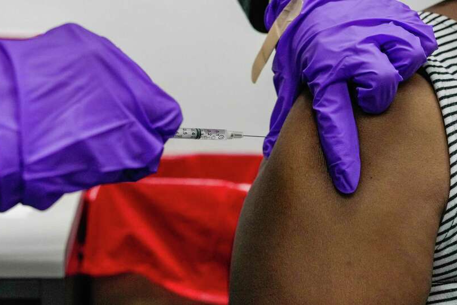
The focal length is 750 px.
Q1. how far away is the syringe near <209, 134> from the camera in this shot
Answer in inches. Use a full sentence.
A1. The syringe near <209, 134> is at a depth of 17.6 inches.

